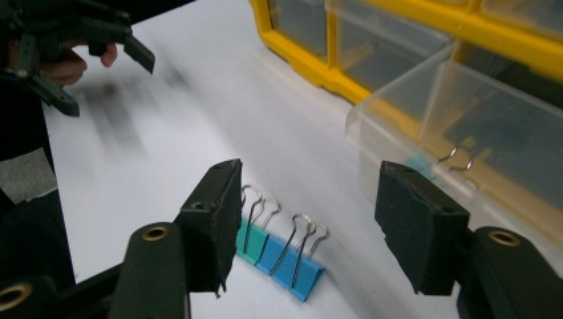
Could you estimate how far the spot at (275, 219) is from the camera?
23.4 cm
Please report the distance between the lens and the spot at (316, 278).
19.3 cm
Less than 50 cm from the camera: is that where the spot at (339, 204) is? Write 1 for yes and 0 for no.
1
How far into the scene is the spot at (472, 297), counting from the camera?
6.6 cm
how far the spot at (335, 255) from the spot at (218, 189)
15.6 cm
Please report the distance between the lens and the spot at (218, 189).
7.9 cm
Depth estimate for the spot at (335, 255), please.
21.1 cm
